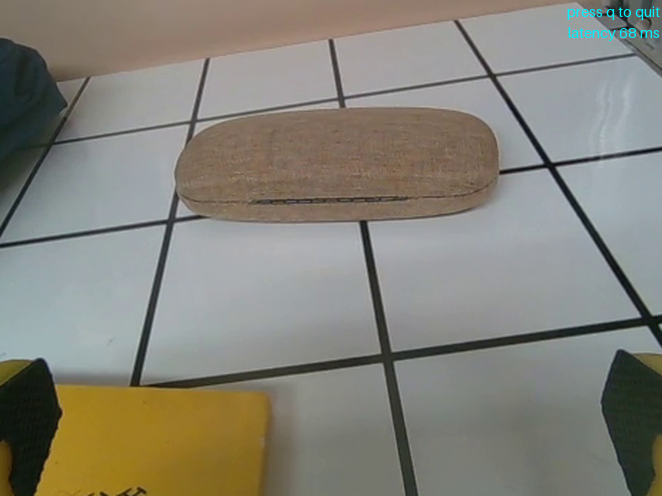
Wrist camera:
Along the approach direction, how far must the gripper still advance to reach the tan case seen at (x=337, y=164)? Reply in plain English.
Measured along the approach axis, the fingertips are short of the tan case seen at (x=337, y=164) by 7.1 in.
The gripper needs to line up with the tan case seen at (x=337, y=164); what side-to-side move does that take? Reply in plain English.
To be in line with the tan case seen at (x=337, y=164), the fingertips should slide 0.3 in right.
